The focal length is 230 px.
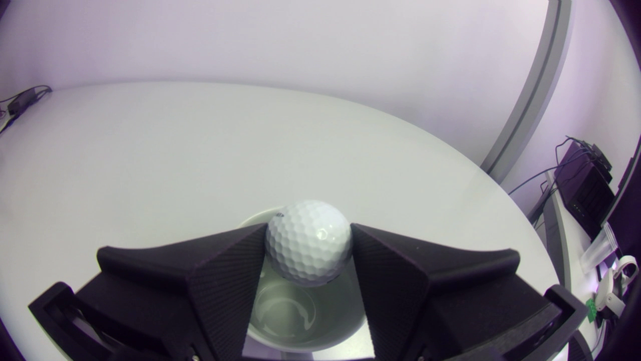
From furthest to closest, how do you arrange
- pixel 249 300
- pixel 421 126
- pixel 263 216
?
pixel 421 126, pixel 263 216, pixel 249 300

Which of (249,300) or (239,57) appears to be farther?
(239,57)

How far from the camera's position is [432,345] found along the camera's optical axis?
0.042 meters

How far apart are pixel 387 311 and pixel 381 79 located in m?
0.548

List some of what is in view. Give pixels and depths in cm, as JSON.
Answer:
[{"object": "white golf ball", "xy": [308, 242], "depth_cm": 11.5}, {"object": "white cup", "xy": [300, 326], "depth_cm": 15.5}]

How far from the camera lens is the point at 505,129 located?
0.370 m

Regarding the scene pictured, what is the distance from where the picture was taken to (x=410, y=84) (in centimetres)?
52.8

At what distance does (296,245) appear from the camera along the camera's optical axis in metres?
0.115

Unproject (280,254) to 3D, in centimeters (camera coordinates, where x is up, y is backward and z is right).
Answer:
(-4.6, -11.7, -1.7)

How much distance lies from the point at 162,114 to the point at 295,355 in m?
0.437

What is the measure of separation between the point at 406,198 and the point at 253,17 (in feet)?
1.561

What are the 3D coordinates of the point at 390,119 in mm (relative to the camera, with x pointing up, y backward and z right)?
(115, -499, 181)

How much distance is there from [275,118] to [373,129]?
0.191 meters

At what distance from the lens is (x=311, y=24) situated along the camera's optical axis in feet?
1.427

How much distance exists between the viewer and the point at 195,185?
0.255 m

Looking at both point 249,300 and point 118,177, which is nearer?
point 249,300

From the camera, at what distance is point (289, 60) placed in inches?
19.41

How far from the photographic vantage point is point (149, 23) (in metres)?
0.384
